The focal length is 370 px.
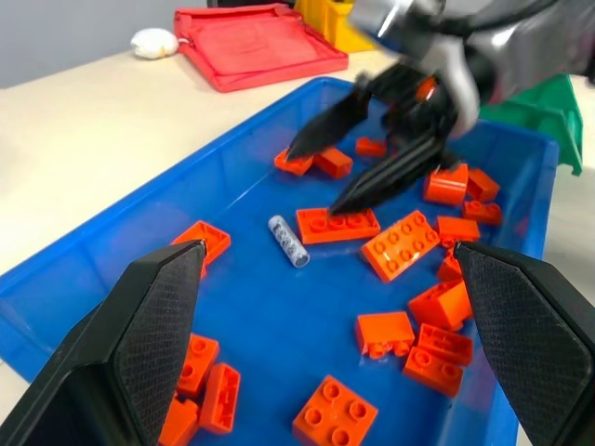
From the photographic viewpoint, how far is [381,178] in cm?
22.5

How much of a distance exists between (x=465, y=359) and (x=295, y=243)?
129mm

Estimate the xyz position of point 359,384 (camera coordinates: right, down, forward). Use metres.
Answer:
(0.035, 0.088, 0.203)

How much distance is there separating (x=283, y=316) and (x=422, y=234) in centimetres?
12.1

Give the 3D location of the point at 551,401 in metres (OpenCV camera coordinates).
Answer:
(0.045, 0.031, 0.063)

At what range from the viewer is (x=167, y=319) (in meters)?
0.075

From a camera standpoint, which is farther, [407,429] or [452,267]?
[452,267]

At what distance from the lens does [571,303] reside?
0.212 feet

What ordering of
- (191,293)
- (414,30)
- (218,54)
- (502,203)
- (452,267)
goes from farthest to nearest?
(218,54)
(502,203)
(452,267)
(414,30)
(191,293)

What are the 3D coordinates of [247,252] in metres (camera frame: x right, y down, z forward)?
(-0.036, 0.019, 0.272)

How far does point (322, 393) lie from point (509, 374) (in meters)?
0.122

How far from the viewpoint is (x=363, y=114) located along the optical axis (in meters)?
0.287

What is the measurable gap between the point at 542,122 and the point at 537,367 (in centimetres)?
33.1

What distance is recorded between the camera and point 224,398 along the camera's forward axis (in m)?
0.185

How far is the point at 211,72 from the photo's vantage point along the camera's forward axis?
509 mm

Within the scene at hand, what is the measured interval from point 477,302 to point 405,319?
0.133 m

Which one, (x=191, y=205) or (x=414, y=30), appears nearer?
(x=414, y=30)

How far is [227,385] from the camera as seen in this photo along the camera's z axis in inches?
7.60

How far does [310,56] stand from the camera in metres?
0.581

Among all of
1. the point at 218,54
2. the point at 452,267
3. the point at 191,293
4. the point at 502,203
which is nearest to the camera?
the point at 191,293

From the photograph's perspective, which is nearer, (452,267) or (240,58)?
(452,267)

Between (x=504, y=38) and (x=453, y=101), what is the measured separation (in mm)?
42

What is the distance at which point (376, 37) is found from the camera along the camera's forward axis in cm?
19.9
